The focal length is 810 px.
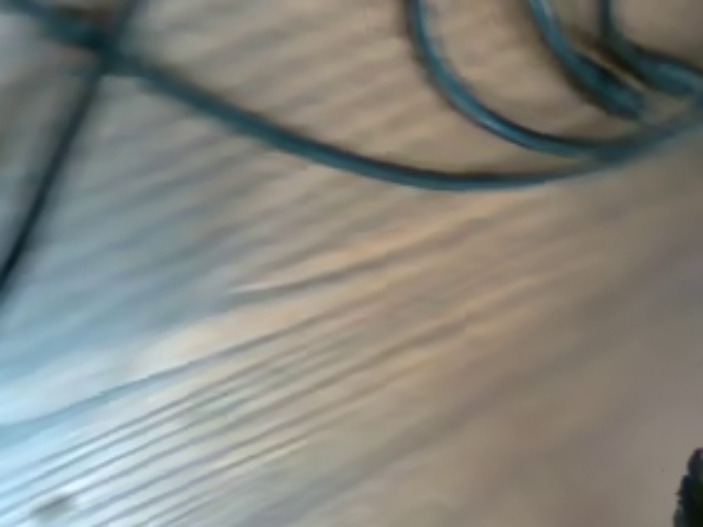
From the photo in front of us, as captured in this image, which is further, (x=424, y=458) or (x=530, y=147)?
(x=424, y=458)

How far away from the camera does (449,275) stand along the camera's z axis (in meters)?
0.211

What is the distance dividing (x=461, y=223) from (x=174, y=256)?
78 mm

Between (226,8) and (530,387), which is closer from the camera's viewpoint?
(226,8)

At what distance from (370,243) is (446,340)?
0.050m

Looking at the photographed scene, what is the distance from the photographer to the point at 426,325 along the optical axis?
0.216 meters

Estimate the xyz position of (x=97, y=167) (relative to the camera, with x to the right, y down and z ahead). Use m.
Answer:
(-0.045, -0.017, 0.138)

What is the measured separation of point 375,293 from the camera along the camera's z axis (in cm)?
19.7

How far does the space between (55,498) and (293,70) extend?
0.102 metres

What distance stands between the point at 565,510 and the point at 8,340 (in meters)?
0.248

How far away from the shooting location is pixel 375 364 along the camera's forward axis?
21.1 cm

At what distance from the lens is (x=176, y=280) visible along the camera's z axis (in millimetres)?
160

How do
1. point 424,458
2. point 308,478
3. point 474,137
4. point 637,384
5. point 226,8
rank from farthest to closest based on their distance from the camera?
point 637,384 > point 424,458 > point 308,478 > point 474,137 > point 226,8

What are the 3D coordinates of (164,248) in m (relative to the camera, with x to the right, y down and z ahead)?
(-0.036, -0.003, 0.155)

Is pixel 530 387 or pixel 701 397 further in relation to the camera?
pixel 701 397

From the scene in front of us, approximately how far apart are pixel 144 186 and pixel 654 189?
167 millimetres

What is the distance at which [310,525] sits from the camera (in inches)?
9.06

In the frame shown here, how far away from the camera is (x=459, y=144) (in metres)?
0.189

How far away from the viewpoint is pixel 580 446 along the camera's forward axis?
30.7 cm

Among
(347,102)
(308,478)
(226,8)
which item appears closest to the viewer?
(226,8)

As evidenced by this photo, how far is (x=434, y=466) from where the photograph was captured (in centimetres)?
25.3

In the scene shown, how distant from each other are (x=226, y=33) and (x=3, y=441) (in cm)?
8.9

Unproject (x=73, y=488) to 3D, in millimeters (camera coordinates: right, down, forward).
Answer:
(-59, 48, 172)
